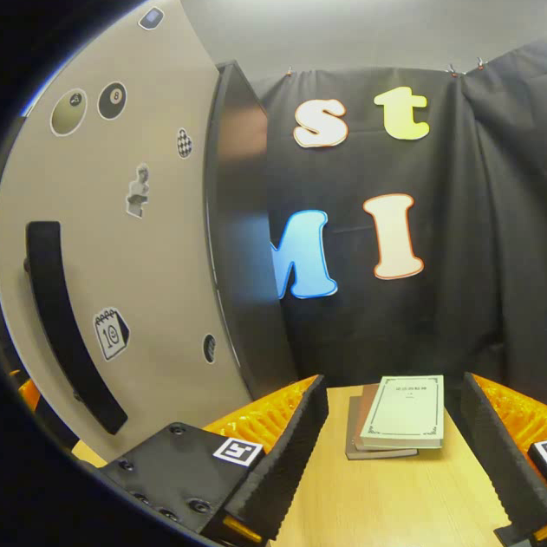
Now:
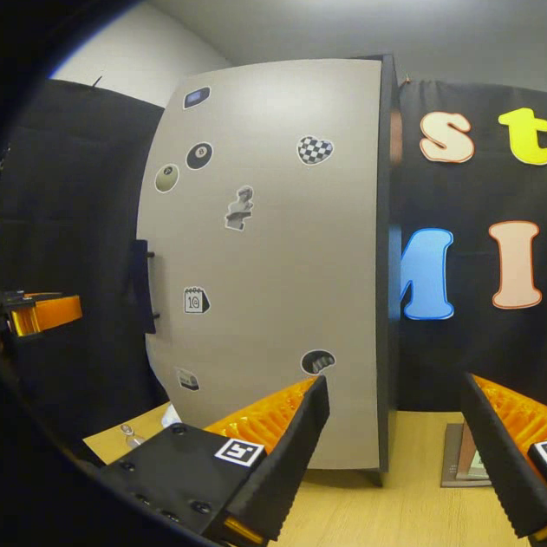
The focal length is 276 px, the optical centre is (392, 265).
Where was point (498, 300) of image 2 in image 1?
[379, 272]
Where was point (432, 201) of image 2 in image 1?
[305, 185]
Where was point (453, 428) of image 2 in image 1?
[354, 401]
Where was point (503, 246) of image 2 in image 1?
[378, 220]
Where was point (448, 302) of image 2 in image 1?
[331, 278]
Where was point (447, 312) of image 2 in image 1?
[331, 288]
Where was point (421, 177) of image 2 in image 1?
[294, 163]
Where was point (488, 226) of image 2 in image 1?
[363, 202]
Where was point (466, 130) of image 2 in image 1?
[341, 114]
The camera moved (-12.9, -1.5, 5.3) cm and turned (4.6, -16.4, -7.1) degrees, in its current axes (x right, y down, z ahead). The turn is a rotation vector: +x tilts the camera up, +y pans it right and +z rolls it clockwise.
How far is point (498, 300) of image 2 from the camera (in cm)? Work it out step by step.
Same point in image 1: (379, 272)
Lens distortion: too large to triangulate
Depth ~ 81.8 cm
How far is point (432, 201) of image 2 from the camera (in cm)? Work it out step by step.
Same point in image 1: (305, 185)
Lens distortion: too large to triangulate
Depth ~ 85.6 cm
